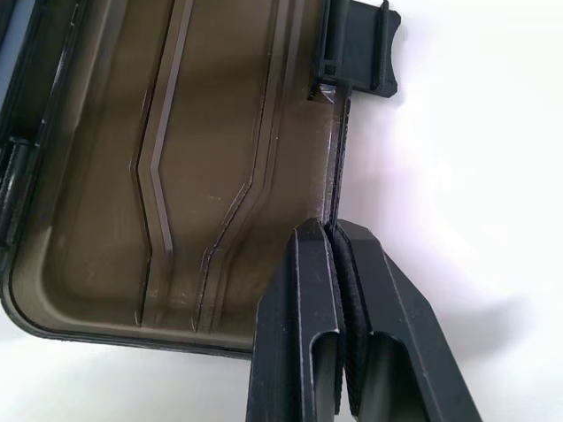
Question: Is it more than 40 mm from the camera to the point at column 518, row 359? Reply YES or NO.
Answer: YES

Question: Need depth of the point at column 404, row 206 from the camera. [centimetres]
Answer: 11.5 cm

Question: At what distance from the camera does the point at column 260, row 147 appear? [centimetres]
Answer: 10.6 cm

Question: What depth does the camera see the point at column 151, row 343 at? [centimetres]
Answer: 9.2 cm

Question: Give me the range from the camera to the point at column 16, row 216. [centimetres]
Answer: 9.4 cm

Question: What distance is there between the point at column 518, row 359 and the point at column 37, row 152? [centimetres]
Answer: 15.7 cm

